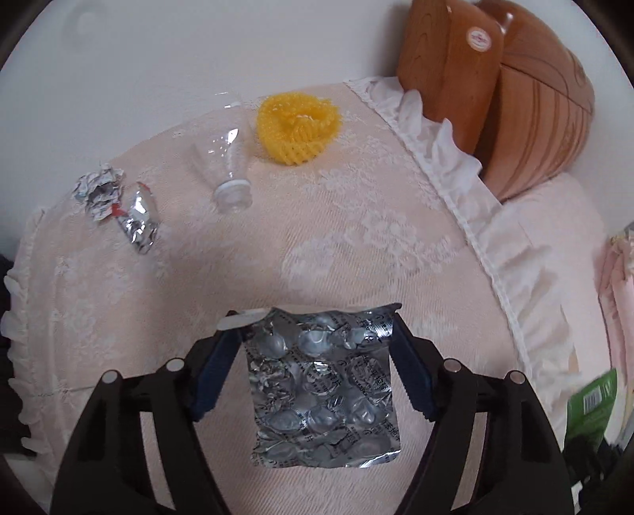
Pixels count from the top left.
Operator: Compute the norm of the vector from the point at <226, 113> to the point at <156, 104>. (Unit: inches)
Robot: roughly 3.8 inches
Operator: What distance is the point at <156, 104> from the camera at? (Unit: inches)
Robot: roughly 8.4 inches
Operator: Which is nearer to us in this shot, the point at <226, 113> or the point at <216, 296>?
Robot: the point at <216, 296>
Operator: Estimate how far from the lens the point at <298, 61> is. (Unit: inches)
Robot: roughly 9.6 inches
Operator: Estimate the true distance between the point at <298, 61> and the point at <216, 296>. (Unit: inches)
Robot: roughly 11.8 inches
